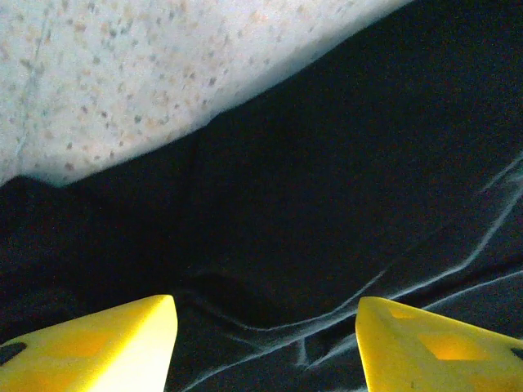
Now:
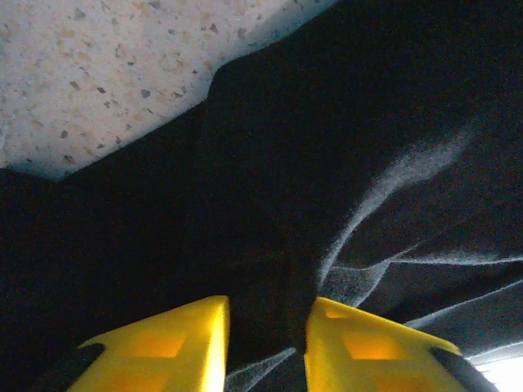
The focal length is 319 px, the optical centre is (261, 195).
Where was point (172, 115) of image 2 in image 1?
[156, 137]
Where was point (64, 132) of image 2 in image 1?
[70, 145]
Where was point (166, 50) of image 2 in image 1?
[156, 89]
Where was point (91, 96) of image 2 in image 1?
[96, 118]
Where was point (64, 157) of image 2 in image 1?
[66, 164]
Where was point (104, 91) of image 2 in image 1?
[105, 115]
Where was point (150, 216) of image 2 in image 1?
[130, 220]
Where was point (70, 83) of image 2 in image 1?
[81, 107]
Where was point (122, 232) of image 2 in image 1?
[105, 231]
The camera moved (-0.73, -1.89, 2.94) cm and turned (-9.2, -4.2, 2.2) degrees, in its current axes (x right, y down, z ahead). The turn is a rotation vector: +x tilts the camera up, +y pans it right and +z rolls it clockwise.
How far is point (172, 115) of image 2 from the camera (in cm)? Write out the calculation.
Same point in image 1: (156, 137)
Lens distortion: small
With the camera's turn undone = (156, 137) rotated by (9.2, 4.2, -2.2) degrees = (174, 88)
Parallax in y = 88 - 115 = -27 px
Pixels from centre = 88 - 195 = -107 px
Depth = (focal length × move down - pixels from centre × move ahead) / parallax = (319 × (-1.89) - (-107) × 2.94) / (-27) = (-602.91 - (-314.58)) / (-27) = -288.33 / (-27) = 10.7 cm
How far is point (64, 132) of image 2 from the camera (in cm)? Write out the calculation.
Same point in image 1: (70, 145)
Lens distortion: small
With the camera's turn undone = (70, 145) rotated by (9.2, 4.2, -2.2) degrees = (92, 101)
Parallax in y = 101 - 132 = -31 px
Pixels from centre = 101 - 195 = -94 px
Depth = (focal length × move down - pixels from centre × move ahead) / parallax = (319 × (-1.89) - (-94) × 2.94) / (-31) = (-602.91 - (-276.36)) / (-31) = -326.55 / (-31) = 10.5 cm
